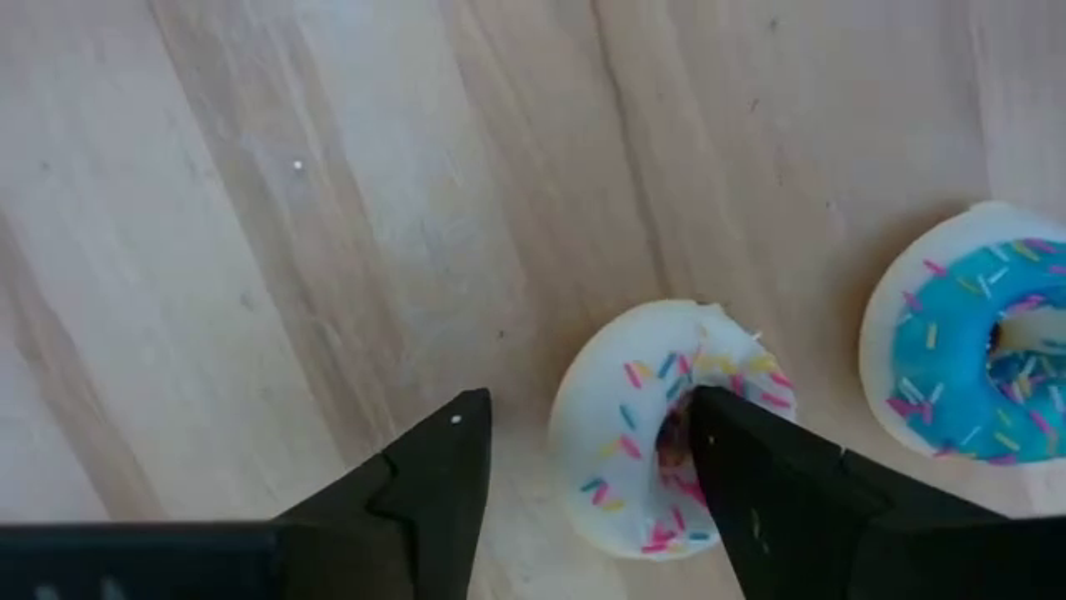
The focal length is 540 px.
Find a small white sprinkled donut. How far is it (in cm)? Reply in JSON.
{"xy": [655, 437], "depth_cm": 9.8}
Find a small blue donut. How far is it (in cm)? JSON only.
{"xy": [976, 347], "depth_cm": 9.2}
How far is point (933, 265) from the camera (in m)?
0.093
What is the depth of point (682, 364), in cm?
9.7
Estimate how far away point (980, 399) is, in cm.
9.3
